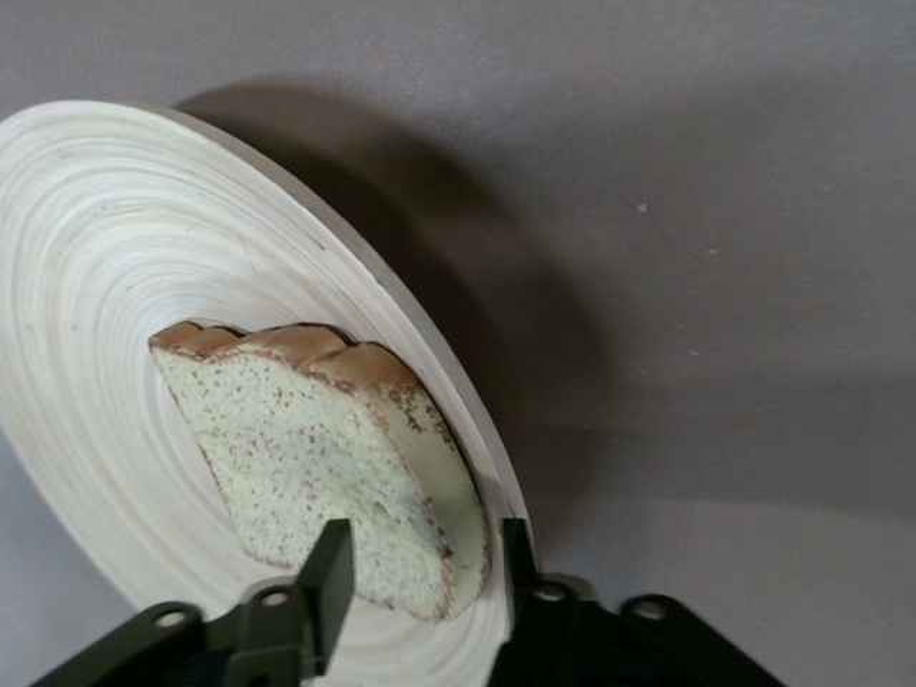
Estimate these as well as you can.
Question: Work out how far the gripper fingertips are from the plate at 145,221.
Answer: About 15.4 centimeters

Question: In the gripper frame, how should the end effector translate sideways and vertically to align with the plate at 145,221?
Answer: Left by 10.5 centimeters, then up by 10.0 centimeters

